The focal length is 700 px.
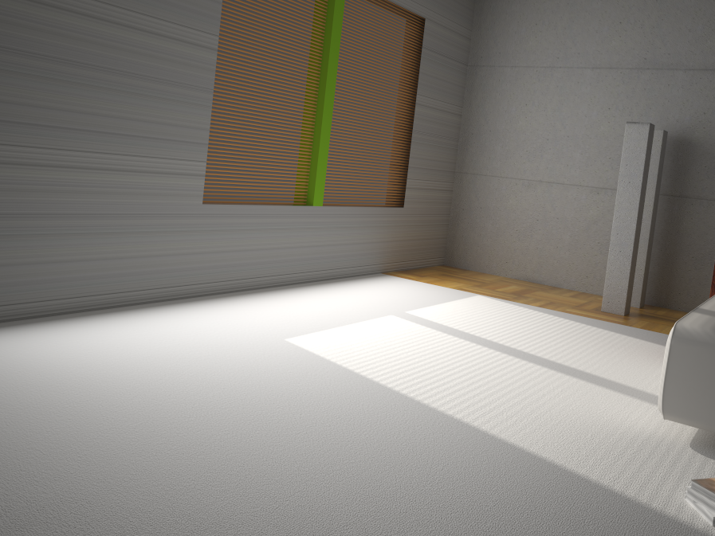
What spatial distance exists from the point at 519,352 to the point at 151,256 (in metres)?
2.44

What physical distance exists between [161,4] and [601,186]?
15.6 ft

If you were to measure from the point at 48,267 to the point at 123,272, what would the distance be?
0.52 meters

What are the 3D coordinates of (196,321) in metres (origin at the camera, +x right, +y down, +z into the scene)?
(-0.99, 0.32, 4.36)

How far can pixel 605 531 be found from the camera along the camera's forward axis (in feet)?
7.61

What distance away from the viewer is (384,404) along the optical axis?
326 centimetres

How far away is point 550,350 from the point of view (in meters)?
4.66

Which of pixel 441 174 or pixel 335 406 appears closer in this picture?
pixel 335 406

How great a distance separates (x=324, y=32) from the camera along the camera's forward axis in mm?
5773

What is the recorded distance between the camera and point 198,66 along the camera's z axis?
4627mm

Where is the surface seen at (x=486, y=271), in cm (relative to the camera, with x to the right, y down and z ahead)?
(145, 4, 792)

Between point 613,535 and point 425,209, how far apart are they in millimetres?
5510

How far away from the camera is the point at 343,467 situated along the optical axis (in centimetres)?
256

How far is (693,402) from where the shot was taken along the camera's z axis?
10.3ft

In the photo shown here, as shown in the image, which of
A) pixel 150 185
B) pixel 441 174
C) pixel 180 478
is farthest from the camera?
pixel 441 174

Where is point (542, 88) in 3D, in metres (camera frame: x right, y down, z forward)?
(1.98, -1.93, 7.41)

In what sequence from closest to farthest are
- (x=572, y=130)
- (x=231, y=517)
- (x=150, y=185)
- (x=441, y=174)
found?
1. (x=231, y=517)
2. (x=150, y=185)
3. (x=572, y=130)
4. (x=441, y=174)

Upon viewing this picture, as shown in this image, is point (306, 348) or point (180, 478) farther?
point (306, 348)

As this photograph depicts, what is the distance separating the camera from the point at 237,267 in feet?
17.5

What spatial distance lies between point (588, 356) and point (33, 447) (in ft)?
11.0

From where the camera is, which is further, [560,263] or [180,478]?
[560,263]

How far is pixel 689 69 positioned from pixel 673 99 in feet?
0.99

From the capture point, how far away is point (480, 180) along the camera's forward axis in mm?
7881
